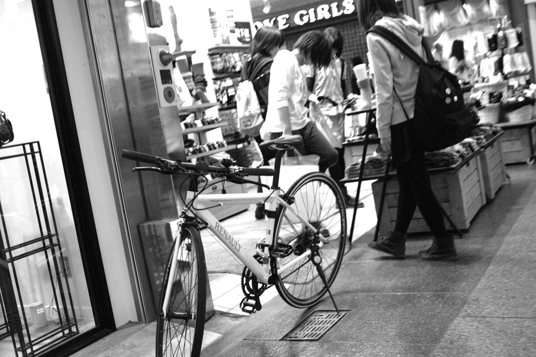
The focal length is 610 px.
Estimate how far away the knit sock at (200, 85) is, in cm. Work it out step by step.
Opposite edges: (196, 63), (202, 103)
Physical span ≈ 36.8 cm
Span in the image = √((202 - 196)² + (103 - 63)²) = 40 px
Distance = focal length × physical span / span in the image = 610 × 36.8 / 40 = 561.2 cm
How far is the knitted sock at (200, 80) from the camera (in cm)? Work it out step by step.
Opposite edges: (196, 63), (202, 103)
Physical span ≈ 36.8 cm
Span in the image = √((202 - 196)² + (103 - 63)²) = 40 px
Distance = focal length × physical span / span in the image = 610 × 36.8 / 40 = 561.2 cm
